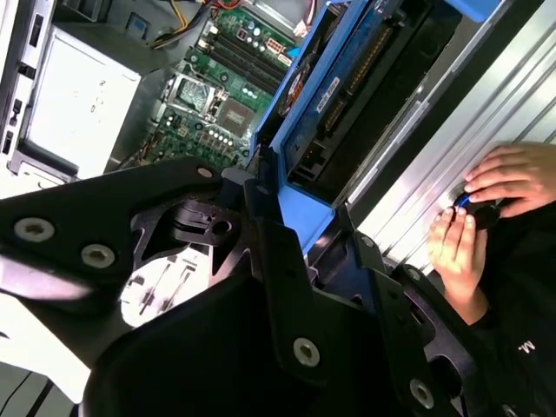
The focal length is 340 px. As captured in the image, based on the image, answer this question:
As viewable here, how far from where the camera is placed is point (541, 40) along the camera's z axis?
0.44m

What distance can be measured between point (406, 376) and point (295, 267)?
3.4cm

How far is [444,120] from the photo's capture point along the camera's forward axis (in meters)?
0.32

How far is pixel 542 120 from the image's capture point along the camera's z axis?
0.49 m

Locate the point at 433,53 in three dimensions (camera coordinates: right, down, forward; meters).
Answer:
(0.053, -0.051, 0.114)

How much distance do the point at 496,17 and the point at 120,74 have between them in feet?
1.07

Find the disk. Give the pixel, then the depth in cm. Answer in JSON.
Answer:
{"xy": [343, 96], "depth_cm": 12.4}

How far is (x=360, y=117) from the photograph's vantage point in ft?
0.41

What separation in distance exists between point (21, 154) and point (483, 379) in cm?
40.1

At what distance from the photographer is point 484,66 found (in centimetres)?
29.4

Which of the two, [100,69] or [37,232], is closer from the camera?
[37,232]

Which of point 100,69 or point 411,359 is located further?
point 100,69

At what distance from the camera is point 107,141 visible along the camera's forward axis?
0.34 meters

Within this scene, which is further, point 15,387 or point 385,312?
point 15,387

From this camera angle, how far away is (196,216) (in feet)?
0.34

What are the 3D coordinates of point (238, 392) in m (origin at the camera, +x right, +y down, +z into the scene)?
(-0.007, 0.033, 0.060)

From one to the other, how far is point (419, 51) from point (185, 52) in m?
0.39

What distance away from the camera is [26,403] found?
1.08m
